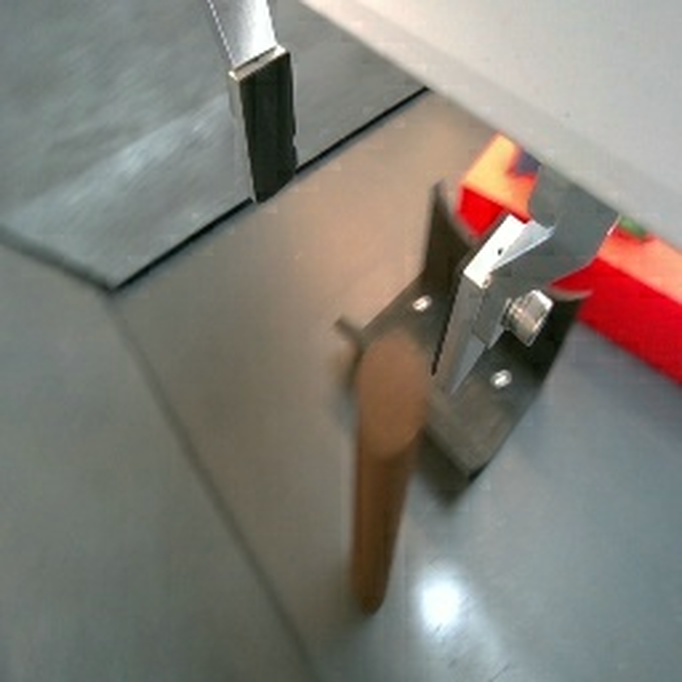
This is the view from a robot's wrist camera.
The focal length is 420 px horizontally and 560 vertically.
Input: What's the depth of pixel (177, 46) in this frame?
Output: approx. 39.7 cm
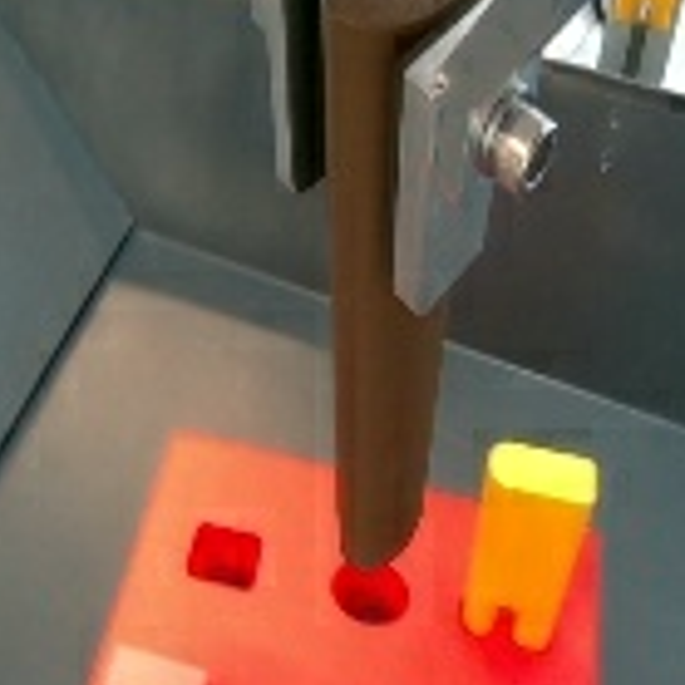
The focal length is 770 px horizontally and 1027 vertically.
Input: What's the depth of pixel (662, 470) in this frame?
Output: approx. 46.2 cm
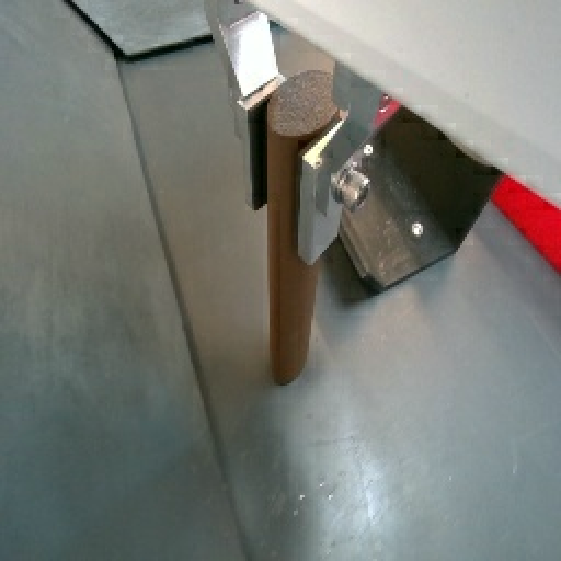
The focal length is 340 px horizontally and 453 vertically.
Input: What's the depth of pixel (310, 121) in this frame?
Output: approx. 12.3 cm
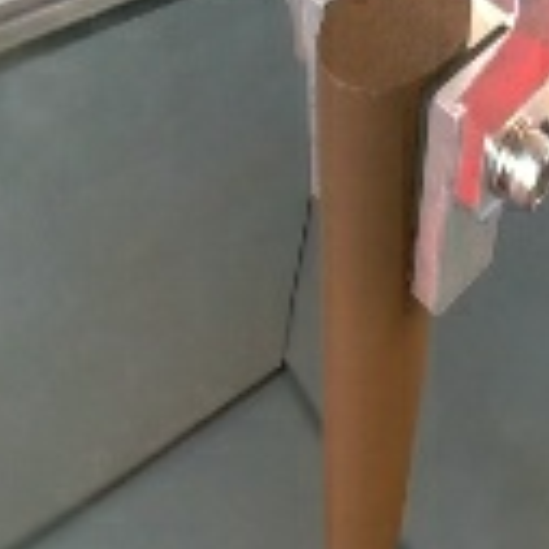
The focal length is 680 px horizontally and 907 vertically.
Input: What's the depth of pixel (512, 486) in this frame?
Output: approx. 37.7 cm
